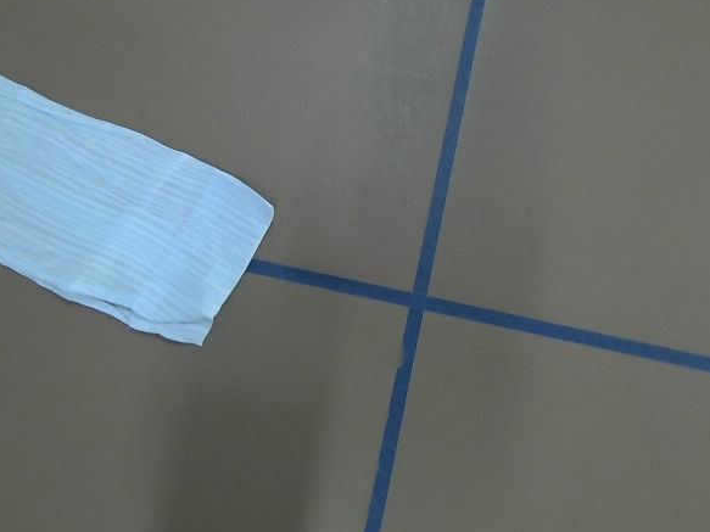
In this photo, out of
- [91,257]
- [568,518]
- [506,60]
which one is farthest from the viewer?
[506,60]

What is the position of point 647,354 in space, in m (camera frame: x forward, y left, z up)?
(0.376, -0.198, -0.060)

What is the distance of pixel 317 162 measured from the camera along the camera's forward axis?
0.401 m

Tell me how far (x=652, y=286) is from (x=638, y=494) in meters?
0.138

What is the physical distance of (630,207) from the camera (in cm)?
39.6

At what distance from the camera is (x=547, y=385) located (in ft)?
1.220

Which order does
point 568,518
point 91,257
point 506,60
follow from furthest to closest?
point 506,60
point 91,257
point 568,518

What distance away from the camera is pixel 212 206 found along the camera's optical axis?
0.393 m

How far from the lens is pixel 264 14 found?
0.423m

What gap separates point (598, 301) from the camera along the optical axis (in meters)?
0.383

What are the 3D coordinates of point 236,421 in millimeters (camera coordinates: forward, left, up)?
(366, 76, -101)

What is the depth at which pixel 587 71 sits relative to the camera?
1.363 ft

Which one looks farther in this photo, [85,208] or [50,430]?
[85,208]

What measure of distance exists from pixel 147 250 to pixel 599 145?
0.328 meters

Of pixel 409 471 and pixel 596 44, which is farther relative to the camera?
pixel 596 44

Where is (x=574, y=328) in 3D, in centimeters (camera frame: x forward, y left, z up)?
(37.9, -14.9, -4.2)

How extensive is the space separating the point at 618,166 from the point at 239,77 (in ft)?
0.926

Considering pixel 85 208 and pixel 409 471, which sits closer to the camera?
pixel 409 471

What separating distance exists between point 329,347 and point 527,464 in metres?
0.149

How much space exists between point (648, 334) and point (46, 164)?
43.2 cm

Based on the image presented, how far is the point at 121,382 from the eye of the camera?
37.0 cm

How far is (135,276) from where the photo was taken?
38.0 centimetres

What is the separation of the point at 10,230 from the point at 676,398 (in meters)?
0.464
